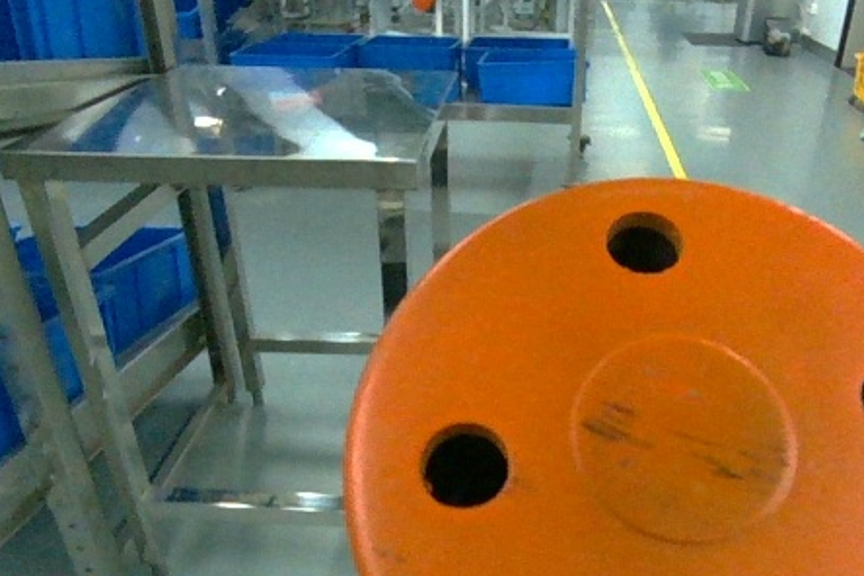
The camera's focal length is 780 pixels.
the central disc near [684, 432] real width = 0.022 metres
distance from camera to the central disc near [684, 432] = 0.079 metres
